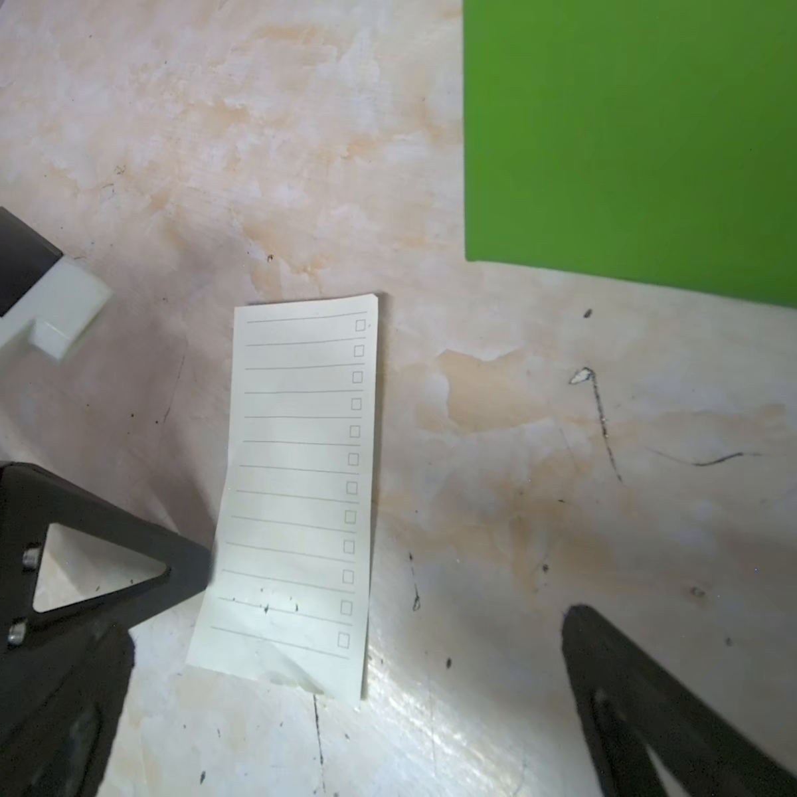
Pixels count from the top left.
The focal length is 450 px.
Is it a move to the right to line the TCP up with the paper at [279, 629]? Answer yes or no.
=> No
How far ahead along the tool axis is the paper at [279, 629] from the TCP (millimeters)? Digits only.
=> 54
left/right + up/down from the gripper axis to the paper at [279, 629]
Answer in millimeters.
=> left: 27 and down: 69
